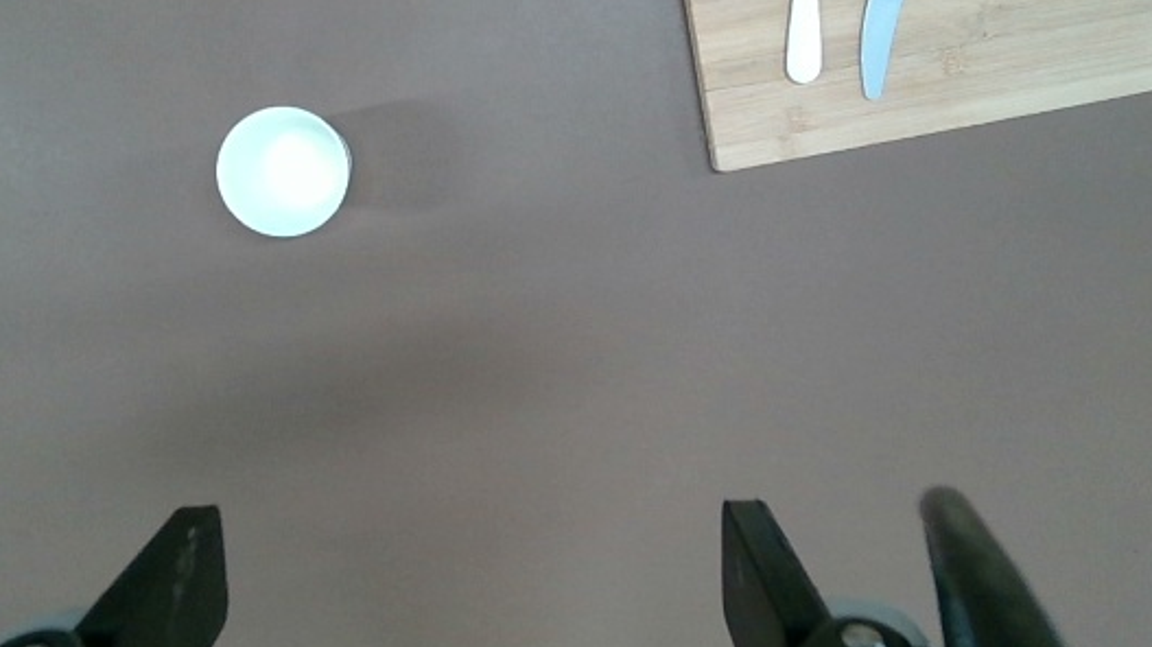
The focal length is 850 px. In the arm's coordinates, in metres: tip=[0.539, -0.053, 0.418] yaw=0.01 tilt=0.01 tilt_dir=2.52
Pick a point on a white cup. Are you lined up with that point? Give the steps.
White cup: at (283, 160)
Going straight down, the gripper lands at: (509, 225)
Gap right in the image ≈ -0.138 m
Gap up in the image ≈ 0.050 m
Image right, in the arm's axes = (cos(yaw), sin(yaw)) = (cos(0.01), sin(0.01)) = (1.000, 0.010)
Image up, in the arm's axes = (-sin(yaw), cos(yaw)) = (-0.010, 1.000)
Move = gap right × image right + gap up × image up = -0.138 × (1.000, 0.010) + 0.050 × (-0.010, 1.000) = (-0.139, 0.049) m
Goal = tip + move = (0.539, -0.053) + (-0.139, 0.049) = (0.400, -0.004) m
Distance to move = √((-0.139)² + 0.049²) = 0.147 m
Lined up (within 0.02 m)? 0.147 ≥ 0.02, so no
